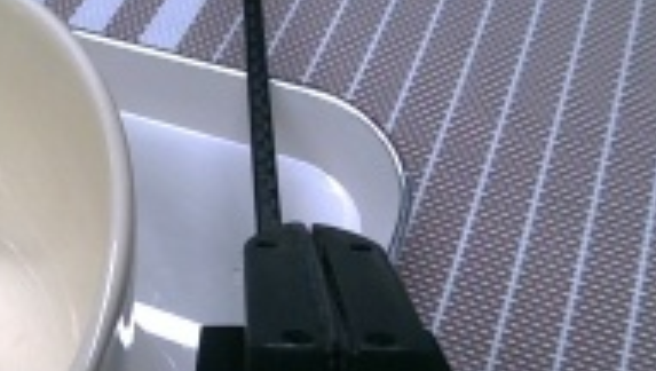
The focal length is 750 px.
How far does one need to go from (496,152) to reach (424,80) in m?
0.029

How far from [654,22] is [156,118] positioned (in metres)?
0.138

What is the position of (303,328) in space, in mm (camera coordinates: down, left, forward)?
(16, 3, 81)

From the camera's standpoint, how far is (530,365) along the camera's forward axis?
6.17 inches

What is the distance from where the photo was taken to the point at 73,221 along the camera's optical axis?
131 millimetres

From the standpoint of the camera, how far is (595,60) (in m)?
0.210

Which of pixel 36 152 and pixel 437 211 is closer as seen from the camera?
pixel 36 152

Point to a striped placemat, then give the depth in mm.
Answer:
(589, 77), 206 mm

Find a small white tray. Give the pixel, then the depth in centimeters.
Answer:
(207, 180), 17.8 centimeters

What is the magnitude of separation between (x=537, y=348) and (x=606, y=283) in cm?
2.3

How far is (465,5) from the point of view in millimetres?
221

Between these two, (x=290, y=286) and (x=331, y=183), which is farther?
(x=331, y=183)

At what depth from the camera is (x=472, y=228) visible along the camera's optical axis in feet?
0.578

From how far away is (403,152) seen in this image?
18.8cm

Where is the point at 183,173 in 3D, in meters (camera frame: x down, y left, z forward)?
(-0.003, 0.035, 0.179)

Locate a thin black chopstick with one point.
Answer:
[259, 60]

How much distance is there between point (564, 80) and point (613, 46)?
19 mm

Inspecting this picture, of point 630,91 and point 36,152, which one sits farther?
point 630,91

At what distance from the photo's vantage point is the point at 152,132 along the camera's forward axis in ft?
0.610

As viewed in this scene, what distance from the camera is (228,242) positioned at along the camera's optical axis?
0.551 feet
